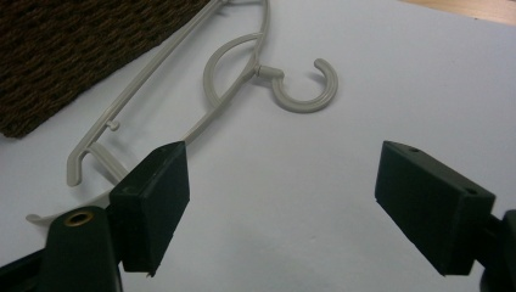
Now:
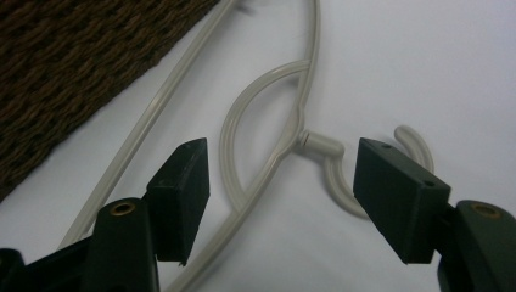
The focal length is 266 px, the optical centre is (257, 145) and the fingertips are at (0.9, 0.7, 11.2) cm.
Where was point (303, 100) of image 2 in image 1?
[258, 50]
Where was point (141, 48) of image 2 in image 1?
[150, 30]
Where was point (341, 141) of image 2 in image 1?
[282, 69]
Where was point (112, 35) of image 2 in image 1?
[132, 16]
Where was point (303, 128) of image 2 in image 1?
[257, 63]
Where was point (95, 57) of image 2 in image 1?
[120, 29]
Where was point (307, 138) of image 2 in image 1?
[259, 68]
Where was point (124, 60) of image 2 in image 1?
[138, 35]
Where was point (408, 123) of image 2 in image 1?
[322, 57]
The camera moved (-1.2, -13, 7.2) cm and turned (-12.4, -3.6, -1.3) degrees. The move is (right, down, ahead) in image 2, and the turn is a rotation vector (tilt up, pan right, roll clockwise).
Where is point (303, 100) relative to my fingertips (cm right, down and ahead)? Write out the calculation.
Same point in image 1: (258, 50)
Lens distortion: small
With the camera's turn undone = (258, 50) rotated by (12.4, 3.6, 1.3) degrees = (279, -22)
Parallax in y = -22 - 100 = -122 px
Pixels from centre = -22 - 145 = -167 px
Depth = (focal length * move down - pixels from centre * move ahead) / parallax = (266 * (-13) - (-167) * 7.2) / (-122) = (-3458 - (-1202.4)) / (-122) = -2255.6 / (-122) = 18.5 cm
Right of the camera = (x - centre x) * depth / focal length = (303 - 257) * 18.5 / 266 = 3.2 cm
Down from the camera = (y - centre y) * depth / focal length = (100 - 145) * 18.5 / 266 = -3.1 cm
From the fingertips = (right, down, depth) - fingertips = (3.2, -3.1, 18.5) - (0.9, 0.7, 11.2) = (2.3, -3.8, 7.3) cm
Between the fingers? no
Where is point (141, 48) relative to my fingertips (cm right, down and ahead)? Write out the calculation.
Same point in image 1: (150, 30)
Lens distortion: small
With the camera's turn undone = (150, 30) rotated by (12.4, 3.6, 1.3) degrees = (160, -45)
Parallax in y = -45 - 48 = -93 px
Pixels from centre = -45 - 145 = -190 px
Depth = (focal length * move down - pixels from centre * move ahead) / parallax = (266 * (-13) - (-190) * 7.2) / (-93) = (-3458 - (-1368)) / (-93) = -2090 / (-93) = 22.5 cm
Right of the camera ~ -9.9 cm
Down from the camera ~ -8.4 cm
From the fingertips = (right, down, depth) - fingertips = (-9.9, -8.4, 22.5) - (0.9, 0.7, 11.2) = (-10.8, -9.1, 11.3) cm
Between the fingers? no
